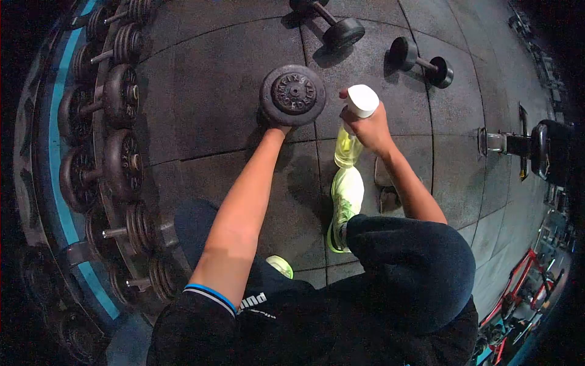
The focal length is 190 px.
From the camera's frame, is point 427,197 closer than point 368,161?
Yes

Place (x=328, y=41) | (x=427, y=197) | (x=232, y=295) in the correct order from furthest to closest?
(x=328, y=41)
(x=427, y=197)
(x=232, y=295)

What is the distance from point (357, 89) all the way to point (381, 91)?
0.39m

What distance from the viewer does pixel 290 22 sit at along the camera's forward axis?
495 millimetres

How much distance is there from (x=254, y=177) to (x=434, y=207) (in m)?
0.36

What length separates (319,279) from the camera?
73.2cm

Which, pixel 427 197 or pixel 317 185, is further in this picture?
pixel 317 185

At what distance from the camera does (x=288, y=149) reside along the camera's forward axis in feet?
2.01

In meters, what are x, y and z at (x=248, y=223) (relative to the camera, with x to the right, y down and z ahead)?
(-0.074, 0.061, 0.305)

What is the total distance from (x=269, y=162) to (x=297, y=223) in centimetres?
35.7

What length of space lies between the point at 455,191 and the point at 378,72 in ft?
2.15

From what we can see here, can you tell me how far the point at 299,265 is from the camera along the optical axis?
2.332 feet

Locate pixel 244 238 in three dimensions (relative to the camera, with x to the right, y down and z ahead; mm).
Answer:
(-79, 84, 292)

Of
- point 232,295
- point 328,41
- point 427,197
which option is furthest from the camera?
point 328,41

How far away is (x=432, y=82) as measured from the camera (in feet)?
1.74

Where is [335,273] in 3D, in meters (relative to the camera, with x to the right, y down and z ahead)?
(0.180, 0.367, 0.728)

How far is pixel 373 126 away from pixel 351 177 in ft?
0.95

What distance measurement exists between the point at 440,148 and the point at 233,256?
842 millimetres

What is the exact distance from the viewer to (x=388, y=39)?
1.619 ft

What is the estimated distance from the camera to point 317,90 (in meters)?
0.37

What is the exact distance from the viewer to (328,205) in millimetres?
654

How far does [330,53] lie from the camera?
1.718ft
